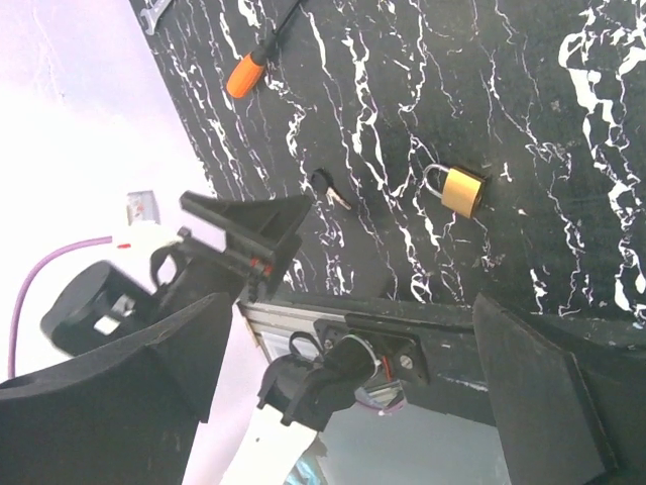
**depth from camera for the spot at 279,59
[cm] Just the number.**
47.8

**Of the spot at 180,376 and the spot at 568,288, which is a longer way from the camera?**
spot at 568,288

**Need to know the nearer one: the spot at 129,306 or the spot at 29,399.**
spot at 29,399

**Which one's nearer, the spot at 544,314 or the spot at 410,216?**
spot at 544,314

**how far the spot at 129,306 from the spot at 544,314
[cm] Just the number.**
34.3

